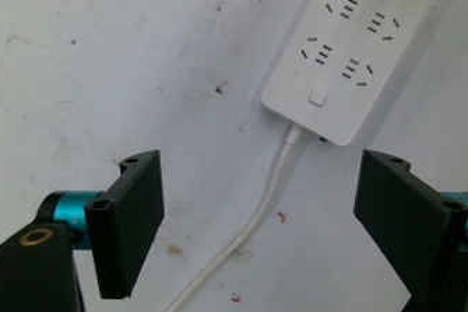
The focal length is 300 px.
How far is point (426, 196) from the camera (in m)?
0.078
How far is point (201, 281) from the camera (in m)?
0.303
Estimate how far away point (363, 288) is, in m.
0.290
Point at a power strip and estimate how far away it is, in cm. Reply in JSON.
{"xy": [354, 34], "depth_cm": 24.8}
